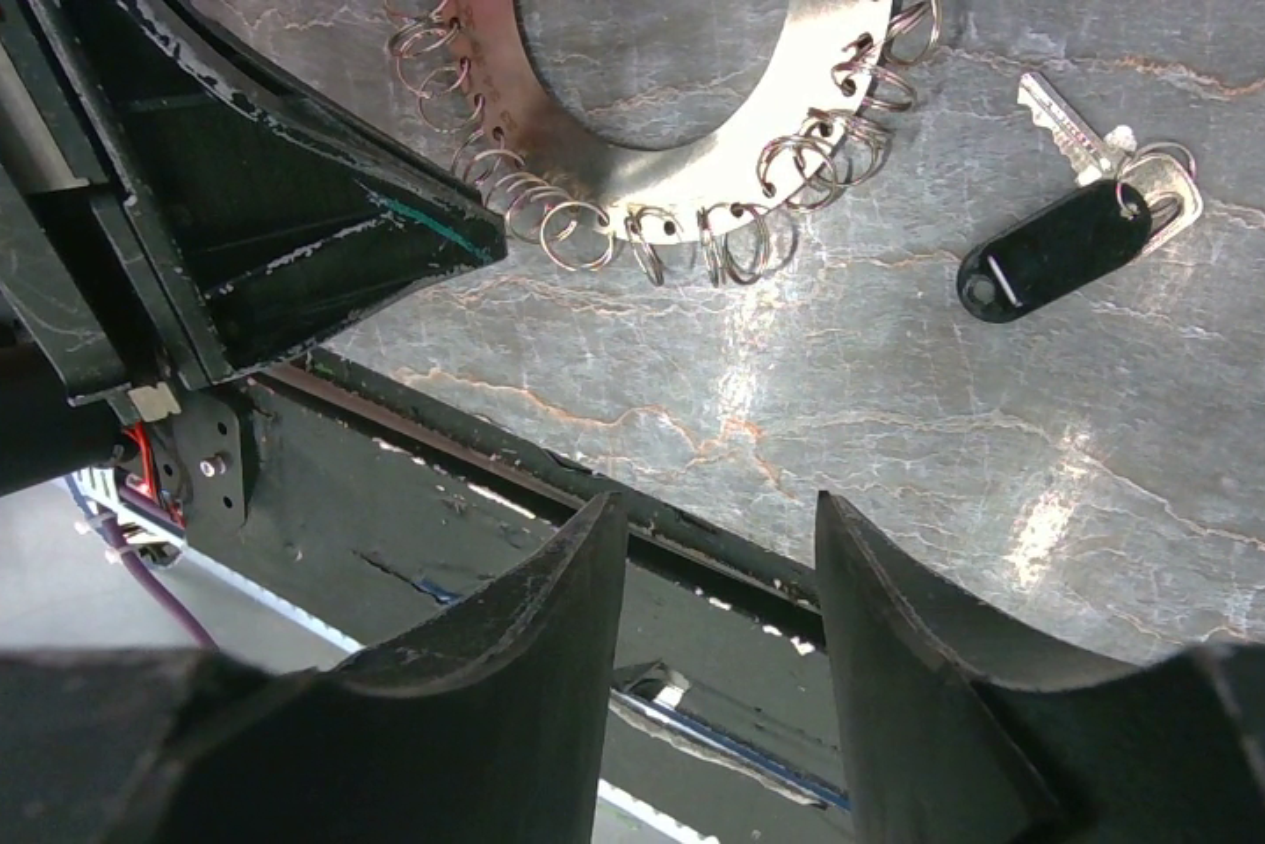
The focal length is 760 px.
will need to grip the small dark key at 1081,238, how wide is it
0.8 inches
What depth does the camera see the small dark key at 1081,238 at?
7.4 inches
